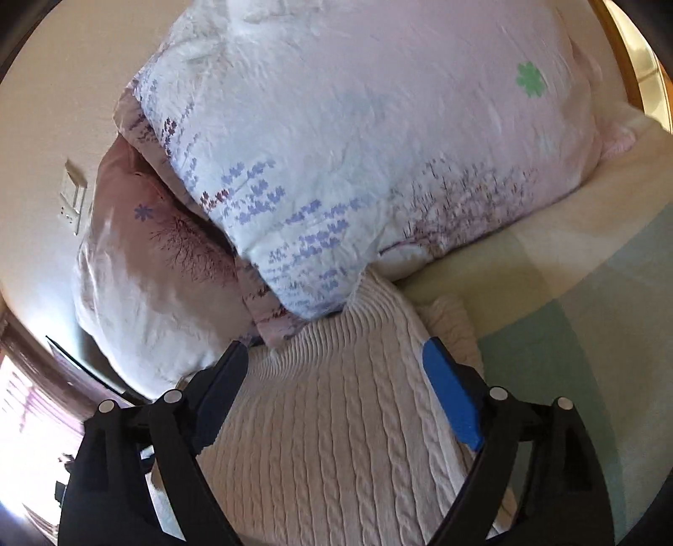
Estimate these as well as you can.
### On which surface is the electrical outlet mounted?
The electrical outlet is mounted on the wall.

### Are the camera and the spot at pixel [301, 241] more than 10 cm apart? (yes/no)
yes

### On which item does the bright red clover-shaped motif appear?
The clover motif is green, and it appears on the front pillow.

### please estimate depth for the pillow seen at [358, 147]
Around 14.3 cm.

### Camera-wise, the spot at pixel [345, 69] or the spot at pixel [366, 321], which is closer?
Should be the spot at pixel [345, 69].

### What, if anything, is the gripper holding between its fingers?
Nothing; its fingers are open.

